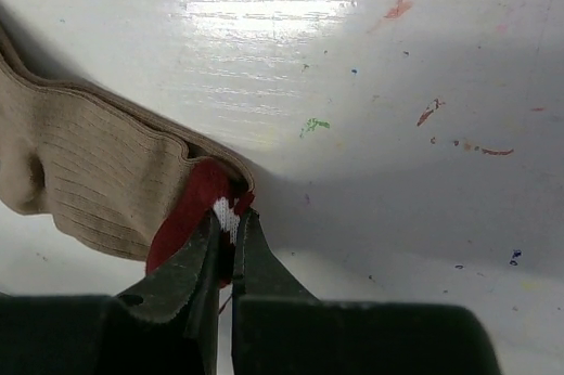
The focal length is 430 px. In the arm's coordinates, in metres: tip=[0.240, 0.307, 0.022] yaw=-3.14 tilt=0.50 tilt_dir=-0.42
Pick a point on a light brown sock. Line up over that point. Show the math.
Light brown sock: pixel (90, 159)
Where the gripper would land: (247, 200)
Offset right in the picture ~ -0.069 m
Offset up in the picture ~ 0.001 m
Picture right, in the arm's axes = (cos(yaw), sin(yaw)) = (cos(-3.14), sin(-3.14)) = (-1.000, -0.002)
Picture up, in the arm's axes = (-sin(yaw), cos(yaw)) = (0.002, -1.000)
Move = offset right * picture right + offset up * picture up = -0.069 * (-1.000, -0.002) + 0.001 * (0.002, -1.000) = (0.069, -0.001) m
Target = tip + move = (0.240, 0.307) + (0.069, -0.001) = (0.309, 0.306) m
Length of the move = sqrt(0.069**2 + (-0.001)**2) = 0.069 m
Lined up already (within 0.02 m)? 0.069 >= 0.02, so no
